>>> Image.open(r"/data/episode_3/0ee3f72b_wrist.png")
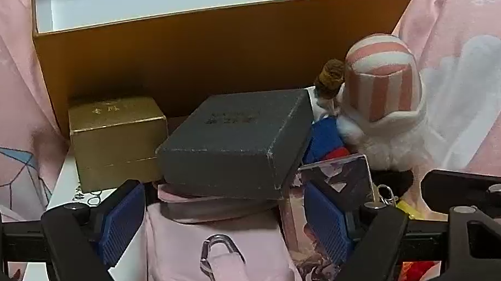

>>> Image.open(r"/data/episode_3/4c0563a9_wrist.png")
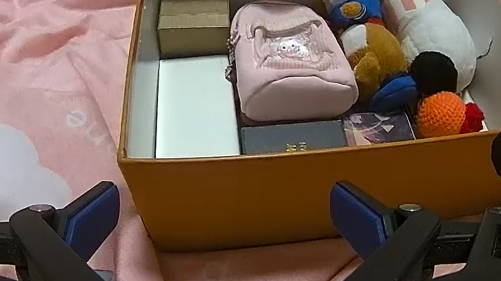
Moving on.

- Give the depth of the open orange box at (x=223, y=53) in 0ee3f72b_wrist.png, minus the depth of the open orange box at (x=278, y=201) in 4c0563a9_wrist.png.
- 8.2 cm
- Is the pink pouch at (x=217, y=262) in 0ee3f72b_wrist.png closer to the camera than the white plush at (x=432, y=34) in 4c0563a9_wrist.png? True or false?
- true
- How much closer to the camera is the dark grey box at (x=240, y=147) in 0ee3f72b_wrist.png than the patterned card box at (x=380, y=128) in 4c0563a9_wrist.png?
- 6.4 cm
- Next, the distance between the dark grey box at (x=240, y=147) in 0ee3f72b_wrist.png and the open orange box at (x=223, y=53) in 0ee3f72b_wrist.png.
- 8.3 cm
